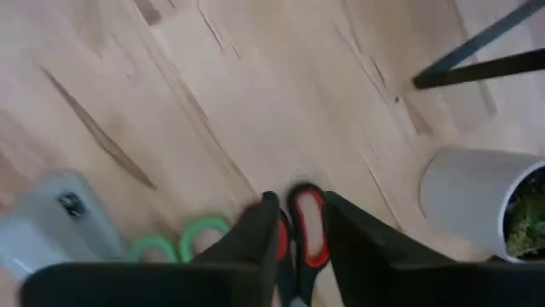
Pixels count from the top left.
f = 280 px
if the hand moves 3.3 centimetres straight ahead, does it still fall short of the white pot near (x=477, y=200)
Yes
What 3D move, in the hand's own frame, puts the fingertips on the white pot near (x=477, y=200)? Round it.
Right by 13 centimetres, down by 4 centimetres and forward by 7 centimetres
